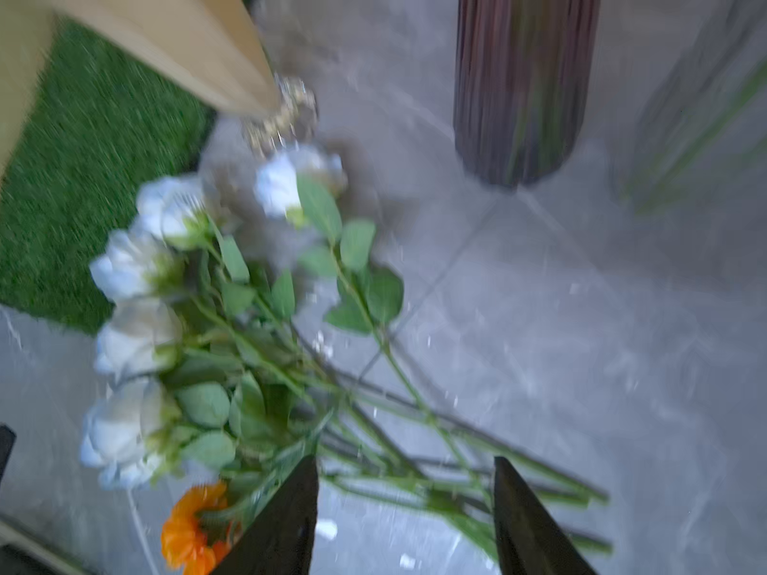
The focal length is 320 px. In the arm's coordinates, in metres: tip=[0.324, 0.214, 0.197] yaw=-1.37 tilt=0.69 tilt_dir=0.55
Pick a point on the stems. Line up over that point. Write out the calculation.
Stems: at (447, 439)
Going straight down, the gripper lands at: (461, 395)
Error right in the image ≈ -0.012 m
Error up in the image ≈ -0.034 m
Image right, in the arm's axes = (cos(yaw), sin(yaw)) = (cos(-1.37), sin(-1.37)) = (0.199, -0.980)
Image up, in the arm's axes = (-sin(yaw), cos(yaw)) = (0.980, 0.199)
Move = error right × image right + error up × image up = -0.012 × (0.199, -0.980) + (-0.034) × (0.980, 0.199) = (-0.036, 0.005) m
Target = tip + move = (0.324, 0.214) + (-0.036, 0.005) = (0.288, 0.219) m
Length of the move = √((-0.036)² + 0.005²) = 0.036 m
Lined up before moving (within 0.02 m)? 0.036 ≥ 0.02, so no
